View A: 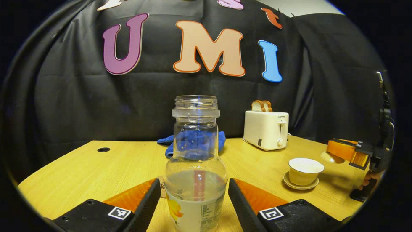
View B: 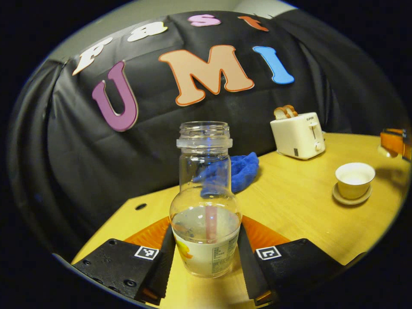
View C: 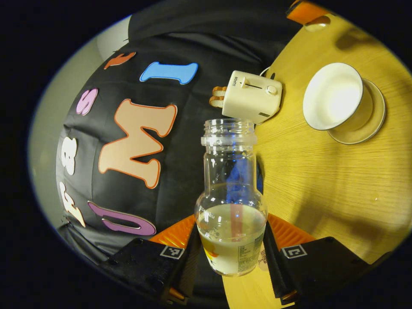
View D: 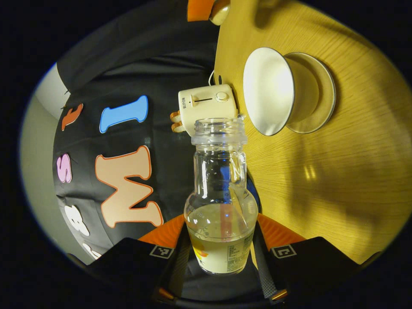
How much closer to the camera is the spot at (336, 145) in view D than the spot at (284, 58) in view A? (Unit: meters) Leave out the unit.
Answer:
0.567
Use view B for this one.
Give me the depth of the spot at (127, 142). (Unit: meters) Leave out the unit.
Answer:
0.501
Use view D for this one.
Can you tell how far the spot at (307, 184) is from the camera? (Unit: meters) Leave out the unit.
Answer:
0.139
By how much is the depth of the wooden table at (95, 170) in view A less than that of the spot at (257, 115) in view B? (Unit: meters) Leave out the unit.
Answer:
0.298
